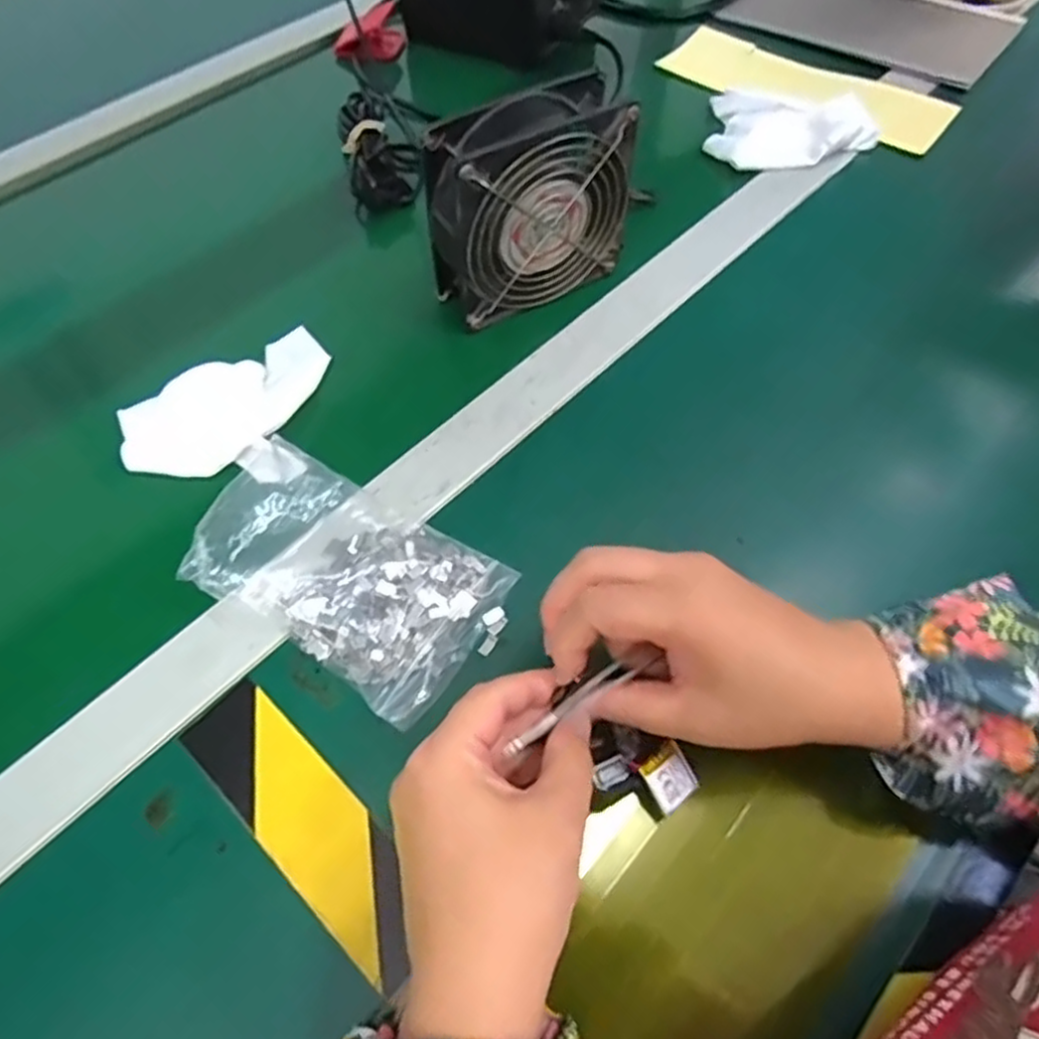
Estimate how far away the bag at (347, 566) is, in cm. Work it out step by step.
Opposite edges: (231, 480), (489, 651)
Actual size ≈ 15.0 cm
Size in pixels = √((489 - 231)² + (651 - 480)²) = 310 px
Focal length ≈ 720 px
Depth = focal length × actual size / size in pixels = 720 × 15.0 / 310 = 34.8 cm
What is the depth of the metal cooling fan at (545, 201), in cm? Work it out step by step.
Opposite edges: (532, 87), (530, 308)
Actual size ≈ 13.4 cm
Size in pixels = √((532 - 530)² + (308 - 87)²) = 221 px
Depth = focal length × actual size / size in pixels = 720 × 13.4 / 221 = 43.7 cm
